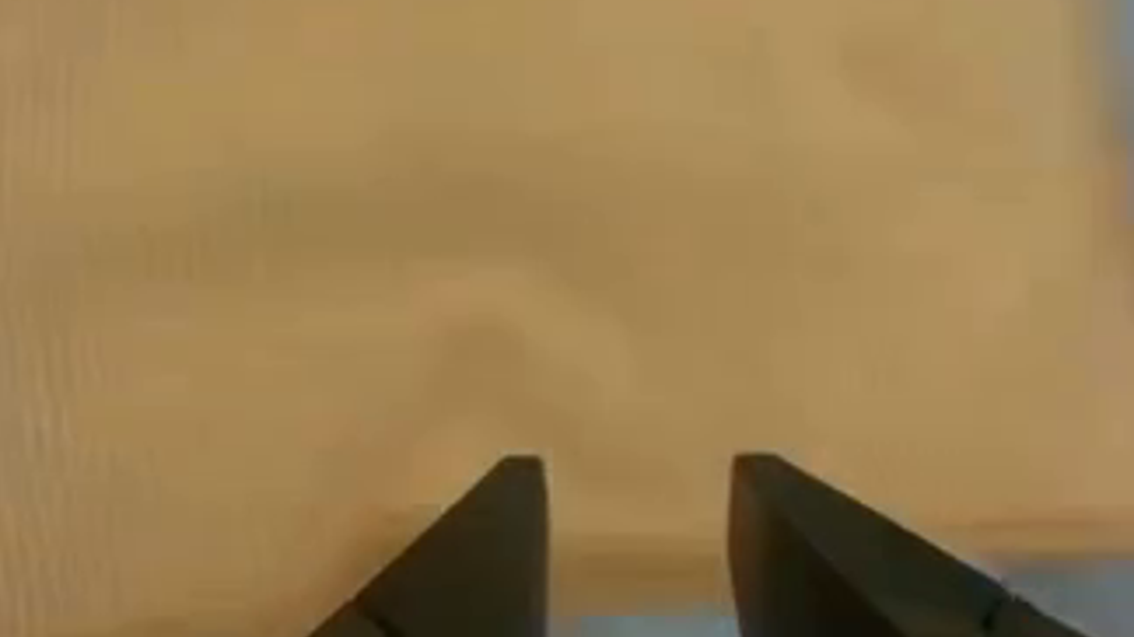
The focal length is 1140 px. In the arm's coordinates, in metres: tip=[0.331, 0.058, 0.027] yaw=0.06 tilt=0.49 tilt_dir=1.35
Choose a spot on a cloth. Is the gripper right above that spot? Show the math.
Cloth: at (180, 99)
Spot straight below the gripper: (565, 474)
Offset right in the image ≈ -0.051 m
Offset up in the image ≈ 0.049 m
Image right, in the arm's axes = (cos(yaw), sin(yaw)) = (cos(0.06), sin(0.06)) = (0.998, 0.060)
Image up, in the arm's axes = (-sin(yaw), cos(yaw)) = (-0.060, 0.998)
Move = offset right · image right + offset up · image up = -0.051 · (0.998, 0.060) + 0.049 · (-0.060, 0.998) = (-0.054, 0.046) m
Goal = tip + move = (0.331, 0.058) + (-0.054, 0.046) = (0.277, 0.104) m
Distance to move = √((-0.054)² + 0.046²) = 0.071 m
Lined up (within 0.02 m)? 0.071 ≥ 0.02, so no
